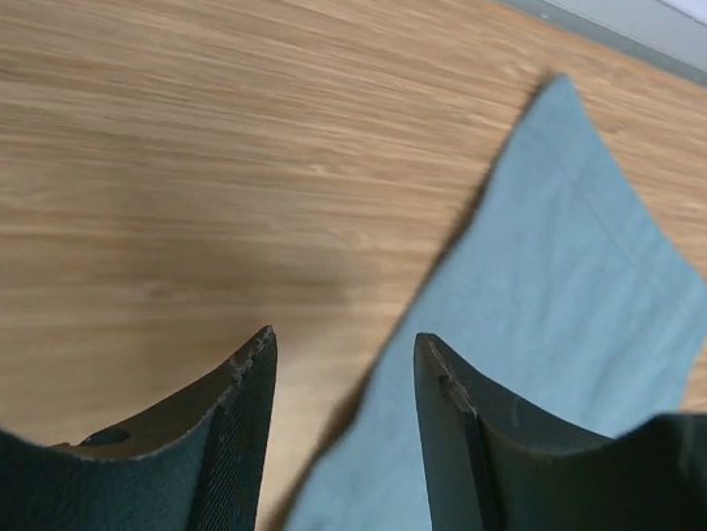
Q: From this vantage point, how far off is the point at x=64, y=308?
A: about 12.5 centimeters
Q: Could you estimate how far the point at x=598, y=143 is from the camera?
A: about 21.1 centimeters
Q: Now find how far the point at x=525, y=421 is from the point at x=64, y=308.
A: about 10.9 centimeters
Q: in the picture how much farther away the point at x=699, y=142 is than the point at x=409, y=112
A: about 8.7 centimeters
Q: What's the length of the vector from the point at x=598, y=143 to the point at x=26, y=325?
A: about 21.0 centimeters
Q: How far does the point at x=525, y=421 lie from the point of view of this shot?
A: about 7.9 centimeters
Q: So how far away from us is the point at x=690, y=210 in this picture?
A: about 25.9 centimeters
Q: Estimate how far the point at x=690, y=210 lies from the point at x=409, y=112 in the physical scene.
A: about 18.2 centimeters
